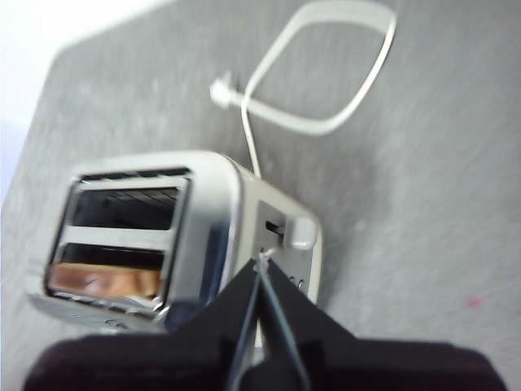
Question: Could you work out how far sideways the hand must move to line up with the button at (300, 232)?
A) right by 2.6 cm B) left by 2.6 cm
Answer: A

Question: Advance the TCP 30 cm along its approach direction: would it remain short of the button at (300, 232)?
A) Yes B) No
Answer: B

